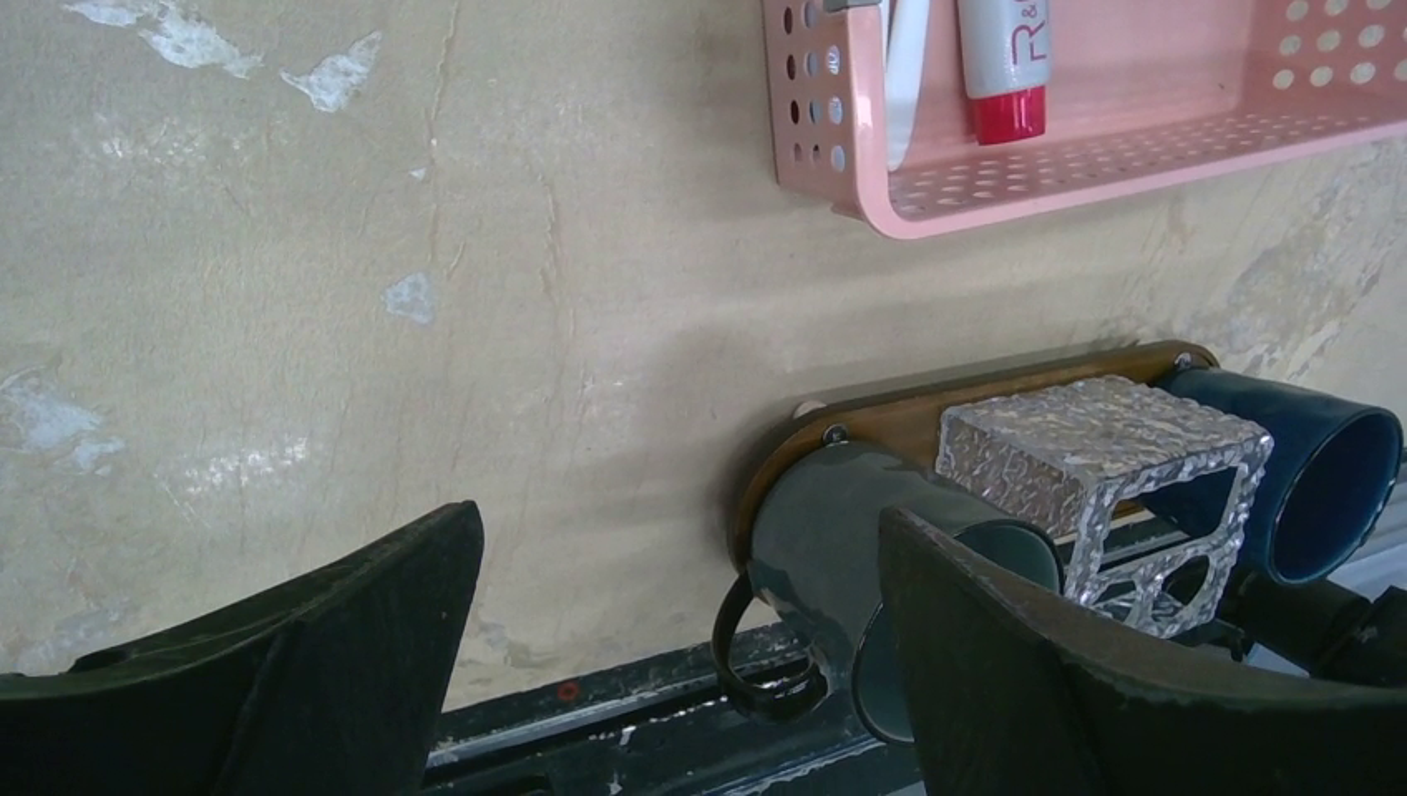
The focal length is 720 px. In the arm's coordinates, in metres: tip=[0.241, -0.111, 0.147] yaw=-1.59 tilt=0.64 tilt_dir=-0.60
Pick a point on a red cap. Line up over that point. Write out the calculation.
Red cap: pixel (1009, 115)
Spot straight below the gripper: (549, 358)
Gap right in the image ≈ 0.179 m
Gap up in the image ≈ 0.092 m
Image right, in the arm's axes = (cos(yaw), sin(yaw)) = (cos(-1.59), sin(-1.59)) = (-0.019, -1.000)
Image up, in the arm's axes = (-sin(yaw), cos(yaw)) = (1.000, -0.019)
Move = gap right * image right + gap up * image up = 0.179 * (-0.019, -1.000) + 0.092 * (1.000, -0.019) = (0.089, -0.181) m
Goal = tip + move = (0.241, -0.111) + (0.089, -0.181) = (0.330, -0.292) m
Length of the move = sqrt(0.089^2 + (-0.181)^2) = 0.202 m
Lined up before the move (within 0.02 m)? 0.202 >= 0.02, so no
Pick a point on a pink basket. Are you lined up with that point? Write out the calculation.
Pink basket: pixel (1203, 87)
Spot straight below the gripper: (549, 358)
Gap right in the image ≈ 0.328 m
Gap up in the image ≈ 0.113 m
Image right, in the arm's axes = (cos(yaw), sin(yaw)) = (cos(-1.59), sin(-1.59)) = (-0.019, -1.000)
Image up, in the arm's axes = (-sin(yaw), cos(yaw)) = (1.000, -0.019)
Move = gap right * image right + gap up * image up = 0.328 * (-0.019, -1.000) + 0.113 * (1.000, -0.019) = (0.107, -0.330) m
Goal = tip + move = (0.241, -0.111) + (0.107, -0.330) = (0.348, -0.441) m
Length of the move = sqrt(0.107^2 + (-0.330)^2) = 0.347 m
Lined up (within 0.02 m)? 0.347 >= 0.02, so no
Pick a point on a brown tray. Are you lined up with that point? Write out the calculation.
Brown tray: pixel (891, 418)
Spot straight below the gripper: (549, 358)
Gap right in the image ≈ 0.142 m
Gap up in the image ≈ -0.033 m
Image right, in the arm's axes = (cos(yaw), sin(yaw)) = (cos(-1.59), sin(-1.59)) = (-0.019, -1.000)
Image up, in the arm's axes = (-sin(yaw), cos(yaw)) = (1.000, -0.019)
Move = gap right * image right + gap up * image up = 0.142 * (-0.019, -1.000) + (-0.033) * (1.000, -0.019) = (-0.036, -0.141) m
Goal = tip + move = (0.241, -0.111) + (-0.036, -0.141) = (0.205, -0.252) m
Length of the move = sqrt((-0.036)^2 + (-0.141)^2) = 0.146 m
Lined up (within 0.02 m)? 0.146 >= 0.02, so no
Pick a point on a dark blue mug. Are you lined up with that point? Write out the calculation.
Dark blue mug: pixel (1326, 531)
Spot straight below the gripper: (549, 358)
Gap right in the image ≈ 0.356 m
Gap up in the image ≈ -0.095 m
Image right, in the arm's axes = (cos(yaw), sin(yaw)) = (cos(-1.59), sin(-1.59)) = (-0.019, -1.000)
Image up, in the arm's axes = (-sin(yaw), cos(yaw)) = (1.000, -0.019)
Move = gap right * image right + gap up * image up = 0.356 * (-0.019, -1.000) + (-0.095) * (1.000, -0.019) = (-0.102, -0.354) m
Goal = tip + move = (0.241, -0.111) + (-0.102, -0.354) = (0.139, -0.465) m
Length of the move = sqrt((-0.102)^2 + (-0.354)^2) = 0.368 m
Lined up (within 0.02 m)? 0.368 >= 0.02, so no
